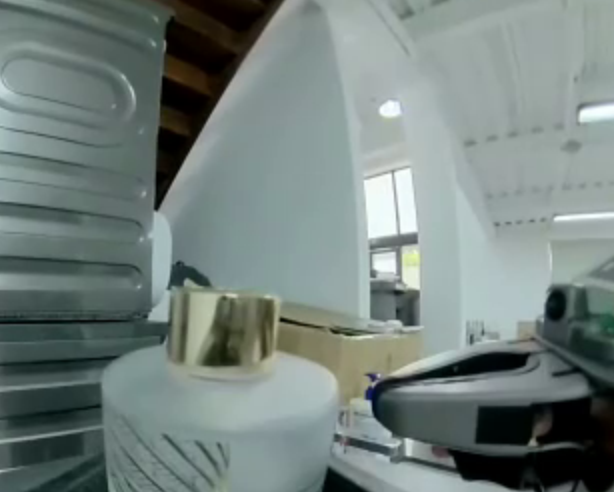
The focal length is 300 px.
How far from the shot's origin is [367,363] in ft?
2.076

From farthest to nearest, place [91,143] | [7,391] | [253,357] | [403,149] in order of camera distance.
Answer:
[403,149], [91,143], [7,391], [253,357]

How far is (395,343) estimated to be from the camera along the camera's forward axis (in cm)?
74.9

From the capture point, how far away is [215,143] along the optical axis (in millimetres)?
1715

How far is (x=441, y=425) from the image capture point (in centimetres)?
12.9

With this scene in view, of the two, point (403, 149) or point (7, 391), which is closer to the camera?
point (7, 391)

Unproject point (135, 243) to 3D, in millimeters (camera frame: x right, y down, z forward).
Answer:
(-322, -17, 518)

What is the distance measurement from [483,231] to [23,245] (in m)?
5.819

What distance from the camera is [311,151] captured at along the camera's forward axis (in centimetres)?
134.8

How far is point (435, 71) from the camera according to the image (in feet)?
6.637

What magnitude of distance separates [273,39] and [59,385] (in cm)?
184.6

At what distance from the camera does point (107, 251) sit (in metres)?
0.467

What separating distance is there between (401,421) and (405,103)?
2.222 m

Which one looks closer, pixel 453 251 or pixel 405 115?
pixel 453 251

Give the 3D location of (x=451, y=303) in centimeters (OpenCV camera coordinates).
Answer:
(80.7, 28.5, 169.2)

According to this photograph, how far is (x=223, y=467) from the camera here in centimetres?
5.5

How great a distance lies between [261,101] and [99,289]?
4.579 feet

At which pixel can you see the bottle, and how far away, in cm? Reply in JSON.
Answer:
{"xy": [217, 489], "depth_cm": 5.4}
